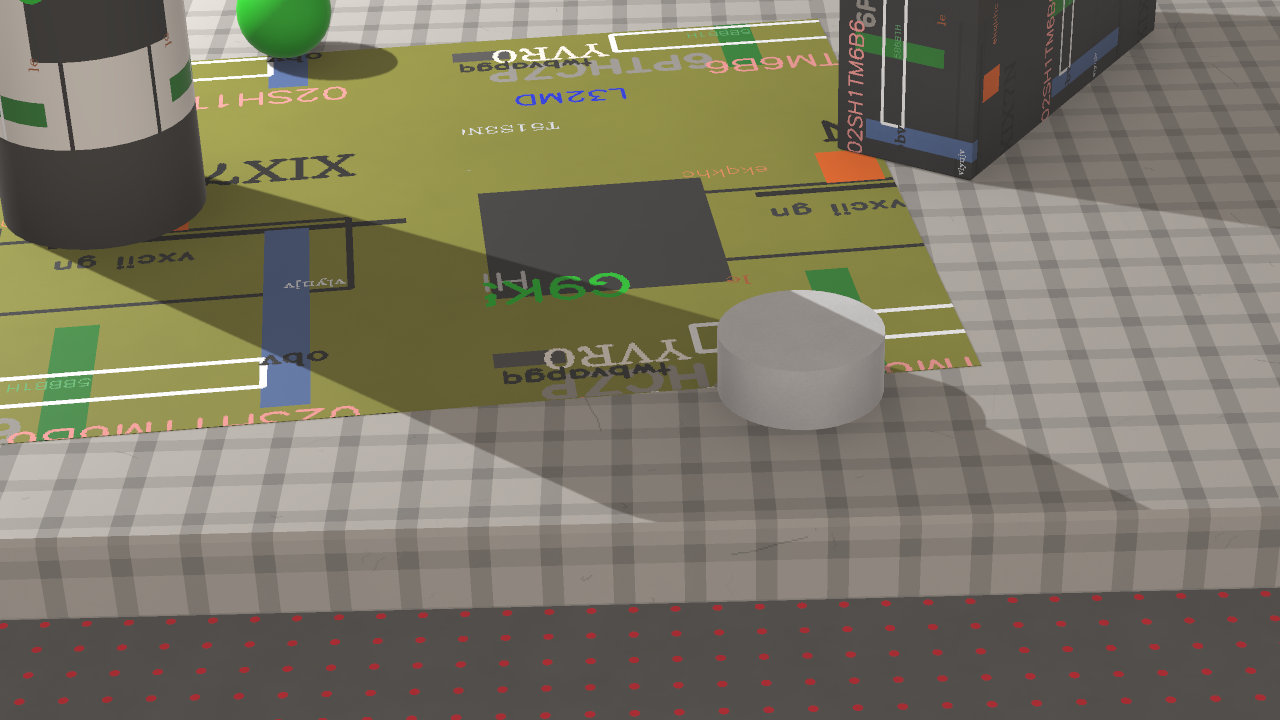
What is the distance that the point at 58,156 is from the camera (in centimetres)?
91.7

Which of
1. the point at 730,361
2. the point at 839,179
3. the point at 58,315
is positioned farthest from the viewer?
the point at 839,179

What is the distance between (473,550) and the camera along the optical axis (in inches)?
30.36

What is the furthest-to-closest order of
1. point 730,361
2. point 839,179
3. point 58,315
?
1. point 839,179
2. point 58,315
3. point 730,361

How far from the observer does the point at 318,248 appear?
932 millimetres

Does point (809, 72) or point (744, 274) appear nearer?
point (744, 274)

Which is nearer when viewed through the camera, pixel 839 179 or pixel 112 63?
pixel 112 63

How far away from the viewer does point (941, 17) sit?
94.2cm

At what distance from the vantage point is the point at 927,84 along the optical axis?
95.8cm

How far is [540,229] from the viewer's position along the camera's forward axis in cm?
94.1

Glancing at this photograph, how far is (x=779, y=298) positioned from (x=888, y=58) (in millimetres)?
159

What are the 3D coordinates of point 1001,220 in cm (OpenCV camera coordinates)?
(13.3, -5.1, 93.8)

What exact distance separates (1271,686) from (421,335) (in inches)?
55.35

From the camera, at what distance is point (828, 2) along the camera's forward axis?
1128 mm

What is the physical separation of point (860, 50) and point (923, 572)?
264 millimetres

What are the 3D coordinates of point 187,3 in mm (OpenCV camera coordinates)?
(-203, -160, 1146)

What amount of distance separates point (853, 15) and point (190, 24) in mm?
322

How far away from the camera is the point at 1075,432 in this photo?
80.8cm

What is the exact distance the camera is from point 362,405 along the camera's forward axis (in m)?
0.833

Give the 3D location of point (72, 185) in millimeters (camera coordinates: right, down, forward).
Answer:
(-205, -63, 923)

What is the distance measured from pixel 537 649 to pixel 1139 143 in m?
1.269

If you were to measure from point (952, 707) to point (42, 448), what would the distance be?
1386 mm
